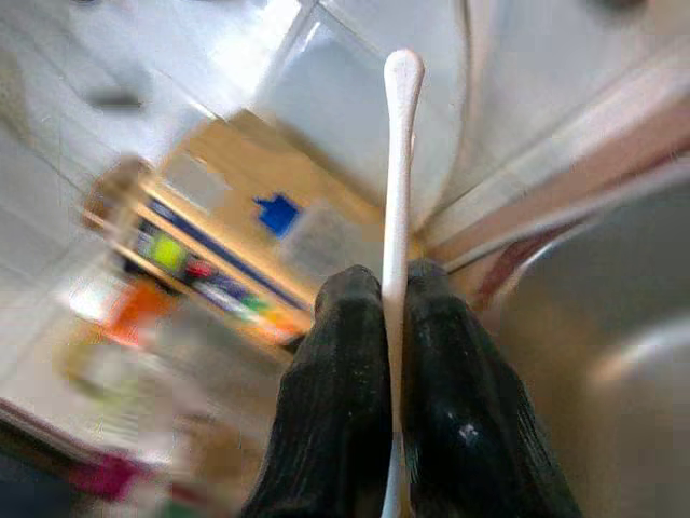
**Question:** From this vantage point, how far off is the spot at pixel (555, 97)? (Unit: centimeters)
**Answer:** It's roughly 36.8 centimeters from the lens.

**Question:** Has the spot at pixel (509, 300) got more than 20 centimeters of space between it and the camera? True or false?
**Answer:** true

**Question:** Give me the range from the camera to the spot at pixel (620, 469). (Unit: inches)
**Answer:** Depth: 13.4 inches.

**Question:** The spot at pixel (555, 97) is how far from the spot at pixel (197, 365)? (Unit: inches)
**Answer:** About 15.9 inches apart.

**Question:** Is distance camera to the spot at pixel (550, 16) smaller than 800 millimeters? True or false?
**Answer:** true

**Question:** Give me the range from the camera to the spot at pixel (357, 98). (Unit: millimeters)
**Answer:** 438 millimeters or so.

